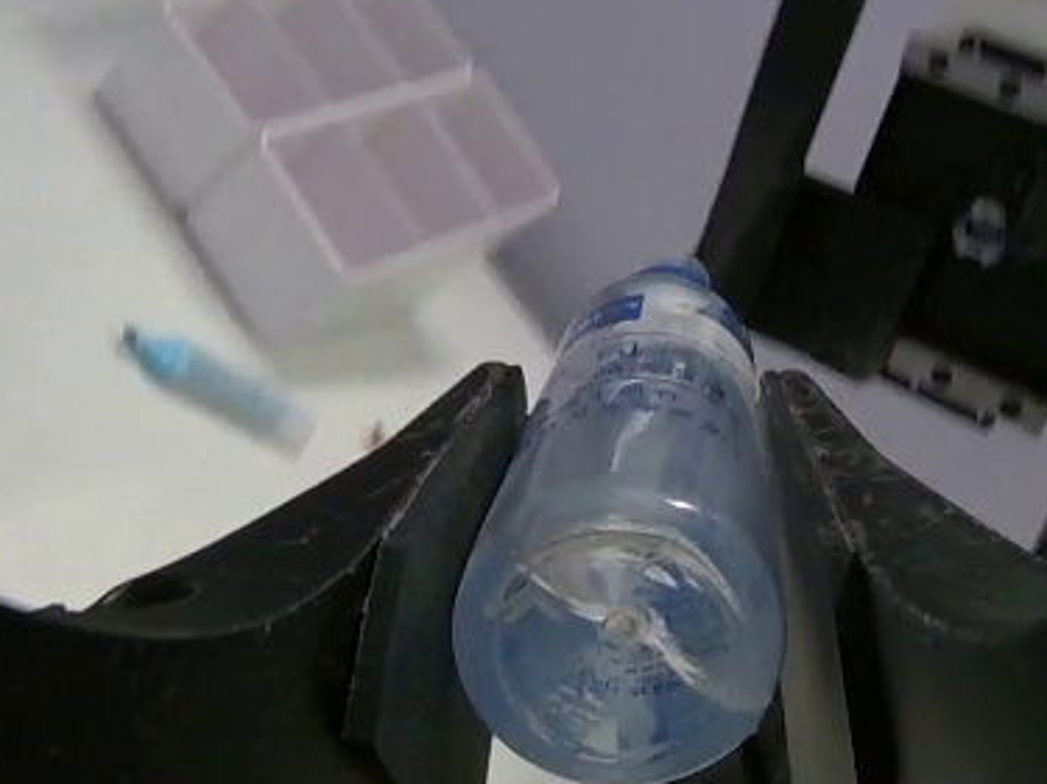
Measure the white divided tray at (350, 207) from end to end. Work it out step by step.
Actual size ≈ 19.8 cm
Opposite edges: (227, 286), (508, 109)
Size in the image = sqrt((508 - 227)^2 + (286 - 109)^2) = 332 px
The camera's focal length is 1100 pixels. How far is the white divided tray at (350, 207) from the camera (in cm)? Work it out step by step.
Distance from the camera = focal length * actual size / size in the image = 1100 * 19.8 / 332 = 65.6 cm
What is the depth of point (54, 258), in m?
0.505
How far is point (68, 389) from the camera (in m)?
0.466
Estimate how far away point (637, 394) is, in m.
0.120
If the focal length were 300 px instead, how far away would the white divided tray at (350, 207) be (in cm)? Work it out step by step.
Distance from the camera = focal length * actual size / size in the image = 300 * 19.8 / 332 = 17.9 cm
